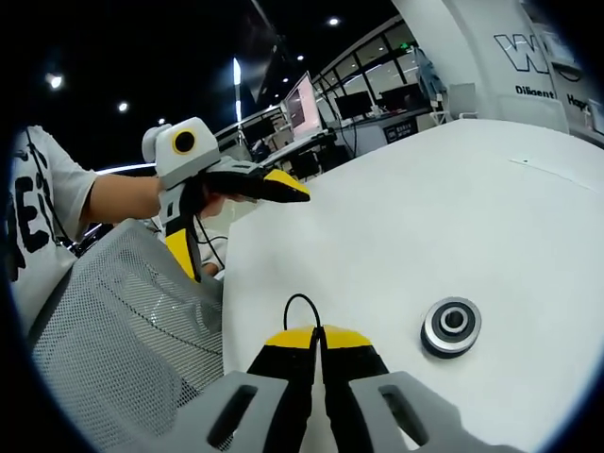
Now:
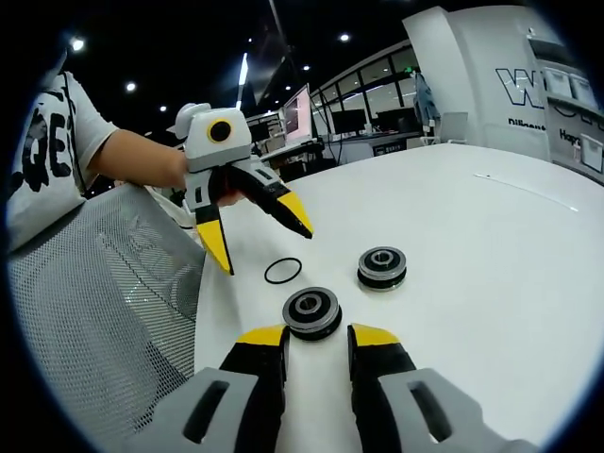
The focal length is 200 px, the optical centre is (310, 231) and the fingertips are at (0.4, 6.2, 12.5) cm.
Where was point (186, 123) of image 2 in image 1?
[151, 145]
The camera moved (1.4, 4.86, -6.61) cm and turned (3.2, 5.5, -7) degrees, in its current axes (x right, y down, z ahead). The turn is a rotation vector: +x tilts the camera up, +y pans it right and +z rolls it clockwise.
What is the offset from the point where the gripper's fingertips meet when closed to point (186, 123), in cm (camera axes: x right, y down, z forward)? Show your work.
Same point in image 1: (151, 145)
Lens distortion: large, but it has little effect on this depth
With the camera's turn undone = (151, 145) rotated by (-3.2, -5.5, 7) degrees = (134, 131)
Shift in x = 134 − 186 = -52 px
Pixels from centre = 134 − 310 = -176 px
Depth = (focal length × move right − pixels from centre × move ahead) / shift = (200 × 1.4 − (-176) × (-6.61)) / (-52) = (280 − 1163.36) / (-52) = -883.36 / (-52) = 17.0 cm
Right of the camera ≈ -14.1 cm
Down from the camera ≈ -12.3 cm
Offset = (right, down, depth) − fingertips = (-14.1, -12.3, 17.0) − (0.4, 6.2, 12.5) = (-14.5, -18.5, 4.5) cm
Would the fingertips close on that exact spot? no
